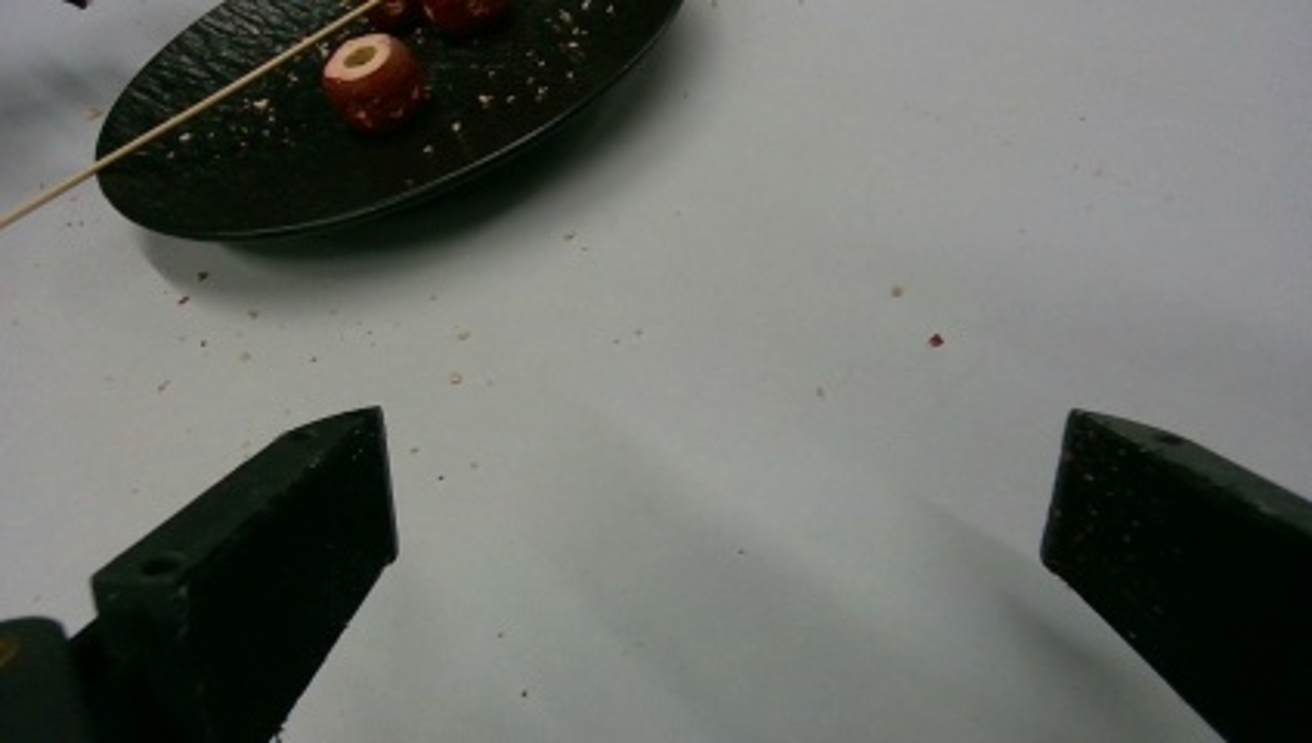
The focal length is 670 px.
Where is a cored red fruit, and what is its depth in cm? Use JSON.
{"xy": [375, 88], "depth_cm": 20.3}
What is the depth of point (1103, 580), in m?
0.078
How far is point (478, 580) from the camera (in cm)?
12.7
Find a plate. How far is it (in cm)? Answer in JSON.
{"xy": [261, 174], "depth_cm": 20.8}
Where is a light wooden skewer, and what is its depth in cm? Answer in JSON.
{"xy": [41, 199], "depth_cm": 25.3}
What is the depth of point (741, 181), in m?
0.178
